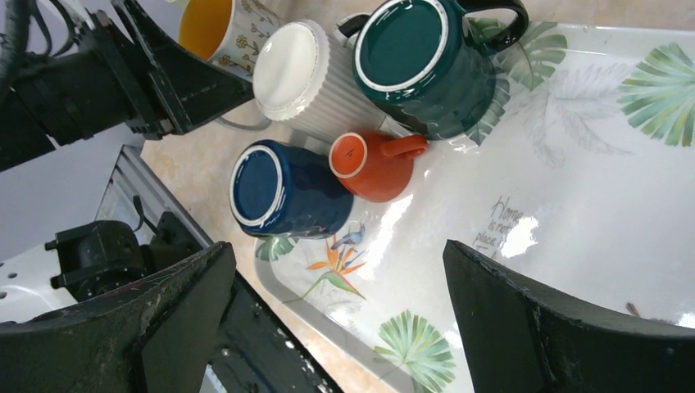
[request] How far does the surface at column 307, row 248 sit from the leaf-printed tray at column 574, row 188?
[reply] 24.5 centimetres
[request] Looking at this photo, what's the depth of the leaf-printed tray at column 574, row 188?
[reply] 24.4 centimetres
[request] Determine whether the surface at column 307, row 248 or the surface at column 36, row 92 is closer to the camera.
[reply] The surface at column 36, row 92
